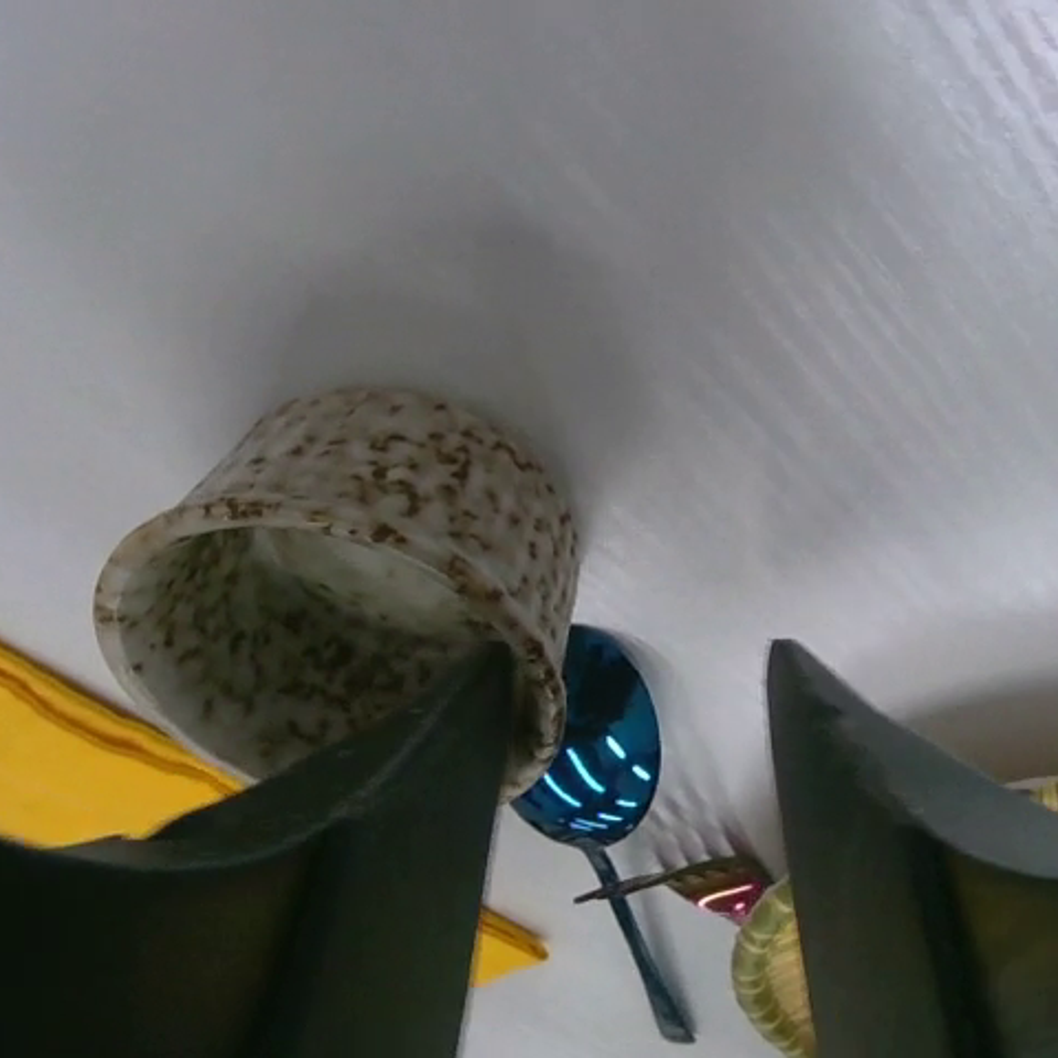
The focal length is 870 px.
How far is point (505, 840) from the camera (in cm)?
22.7
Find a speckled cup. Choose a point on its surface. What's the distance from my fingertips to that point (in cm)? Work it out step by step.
Where the fingertips would meet: pixel (637, 653), depth ≈ 14.9 cm
Speckled cup: pixel (378, 534), depth ≈ 11.1 cm
Ahead = object depth - fingertip depth = 11.1 - 14.9 = -3.8 cm
Right of the fingertips ≈ -3.2 cm
Down from the fingertips ≈ -2.0 cm
Straight-line distance = √(ahead² + right² + down²) = √((-3.8)² + (-3.2)² + (-2.0)²) = 5.4 cm
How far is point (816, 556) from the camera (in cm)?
15.5
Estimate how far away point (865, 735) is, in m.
0.10
